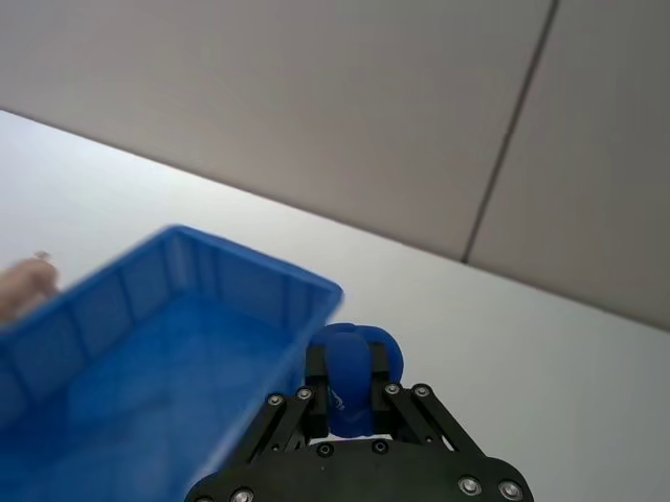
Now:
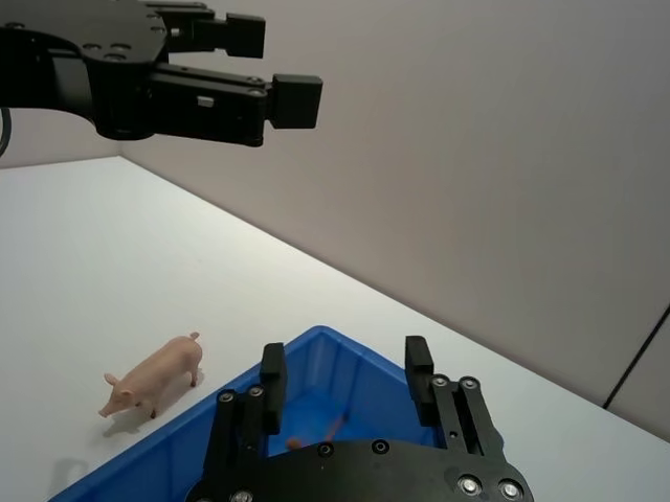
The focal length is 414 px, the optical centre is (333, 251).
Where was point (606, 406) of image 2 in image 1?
[466, 259]
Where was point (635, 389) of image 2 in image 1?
[484, 238]
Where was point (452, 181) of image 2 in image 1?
[300, 66]
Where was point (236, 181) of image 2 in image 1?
[90, 104]
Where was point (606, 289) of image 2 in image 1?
[449, 150]
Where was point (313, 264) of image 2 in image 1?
[188, 178]
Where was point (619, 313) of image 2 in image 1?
[462, 171]
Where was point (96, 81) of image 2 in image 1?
moved
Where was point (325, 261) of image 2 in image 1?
[201, 174]
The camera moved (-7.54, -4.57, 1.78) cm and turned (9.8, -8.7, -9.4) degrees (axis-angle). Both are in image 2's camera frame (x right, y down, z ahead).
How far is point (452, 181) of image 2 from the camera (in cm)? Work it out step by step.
In image 1: (300, 66)
Lens distortion: small
Without the rotation = (300, 66) rotated by (-9.8, 8.7, 9.4) degrees = (386, 147)
Shift in x = 386 - 452 = -66 px
Pixels from centre = 386 - 333 = 53 px
Depth = (focal length · move right - pixels from centre · move ahead) / shift = (414 · (-7.54) - 53 · 1.78) / (-66) = (-3121.56 - 94.34) / (-66) = -3215.9 / (-66) = 48.7 cm
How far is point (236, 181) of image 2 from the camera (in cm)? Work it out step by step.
In image 1: (90, 104)
Lens distortion: small
Without the rotation = (90, 104) rotated by (-9.8, 8.7, 9.4) degrees = (195, 159)
Shift in x = 195 - 236 = -41 px
Pixels from centre = 195 - 333 = -138 px
Depth = (focal length · move right - pixels from centre · move ahead) / shift = (414 · (-7.54) - (-138) · 1.78) / (-41) = (-3121.56 - (-245.64)) / (-41) = -2875.92 / (-41) = 70.1 cm
